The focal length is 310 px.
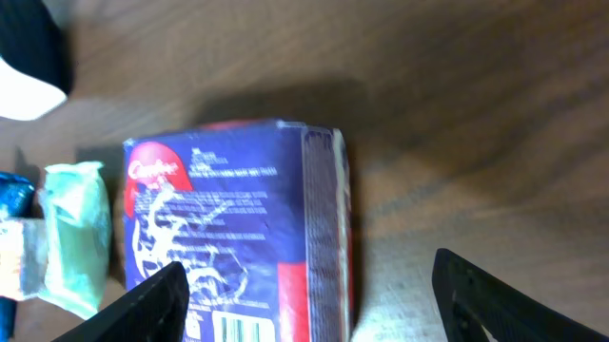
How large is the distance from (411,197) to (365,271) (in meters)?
0.049

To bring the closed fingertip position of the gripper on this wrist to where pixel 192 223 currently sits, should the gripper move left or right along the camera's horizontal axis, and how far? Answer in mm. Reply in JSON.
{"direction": "left", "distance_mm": 52}

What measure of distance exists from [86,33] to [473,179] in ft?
1.176

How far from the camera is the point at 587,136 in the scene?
0.443 ft

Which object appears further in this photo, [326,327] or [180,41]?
[180,41]

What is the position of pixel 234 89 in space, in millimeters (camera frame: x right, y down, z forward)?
(-47, -57, 218)

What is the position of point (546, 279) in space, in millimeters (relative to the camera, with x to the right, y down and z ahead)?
(111, 50, 138)

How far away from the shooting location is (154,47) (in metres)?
0.256

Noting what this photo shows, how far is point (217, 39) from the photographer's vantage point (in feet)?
0.746

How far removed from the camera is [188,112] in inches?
9.30

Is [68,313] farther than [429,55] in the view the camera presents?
Yes

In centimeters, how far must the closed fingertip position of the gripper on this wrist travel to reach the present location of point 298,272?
4.1

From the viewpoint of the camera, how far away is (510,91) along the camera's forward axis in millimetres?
148

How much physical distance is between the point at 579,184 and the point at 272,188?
0.136 metres

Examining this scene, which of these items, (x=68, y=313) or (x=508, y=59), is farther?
(x=68, y=313)

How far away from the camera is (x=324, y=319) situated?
0.459 feet

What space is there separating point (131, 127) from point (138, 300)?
232 mm

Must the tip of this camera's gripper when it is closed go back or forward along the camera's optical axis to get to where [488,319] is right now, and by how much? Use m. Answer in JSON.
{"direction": "back", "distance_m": 0.027}

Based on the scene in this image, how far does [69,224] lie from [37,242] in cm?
9.9

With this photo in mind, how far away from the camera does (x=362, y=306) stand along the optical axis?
174 millimetres

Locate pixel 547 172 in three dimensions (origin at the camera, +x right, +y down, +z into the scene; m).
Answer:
(0.113, 0.001, 0.140)

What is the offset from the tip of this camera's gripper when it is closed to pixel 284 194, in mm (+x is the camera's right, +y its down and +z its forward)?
(-7, -24, 41)

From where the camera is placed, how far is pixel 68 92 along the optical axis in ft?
1.003

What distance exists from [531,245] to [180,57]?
25.8 cm

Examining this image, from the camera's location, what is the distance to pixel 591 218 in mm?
133

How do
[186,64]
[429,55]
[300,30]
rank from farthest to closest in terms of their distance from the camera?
[186,64], [300,30], [429,55]

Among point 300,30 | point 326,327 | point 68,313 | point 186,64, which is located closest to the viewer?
point 326,327
